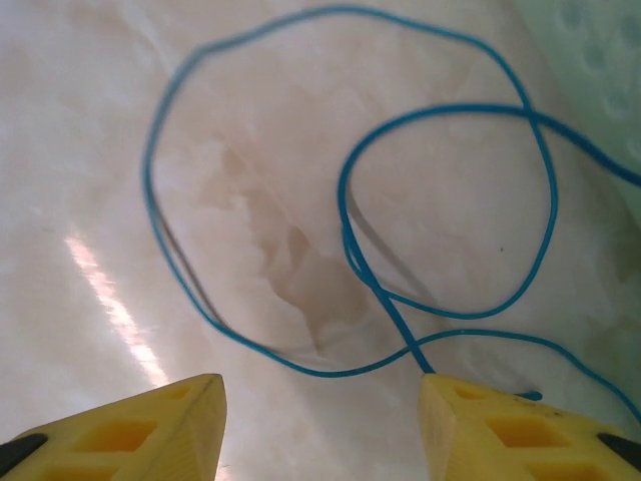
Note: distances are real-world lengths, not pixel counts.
How far is the spot at [23, 428] from the spot at [284, 424]? Answer: 94 millimetres
Can you tell how far the spot at [129, 446] is from the camera? Answer: 73 millimetres
Give me the depth of the spot at [377, 257]. Answer: 139 millimetres
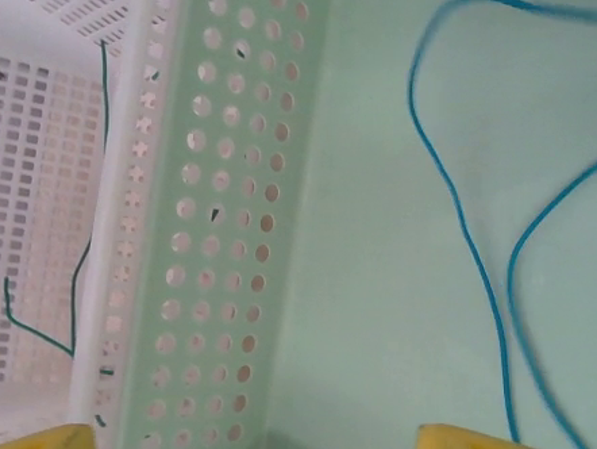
How far is the spot at [242, 137] from the spot at [268, 111]? Answer: 20 millimetres
Can you tell how far the spot at [268, 111] is from the camera? Answer: 251 millimetres
Give me the depth of the spot at [285, 175]. Answer: 261 millimetres
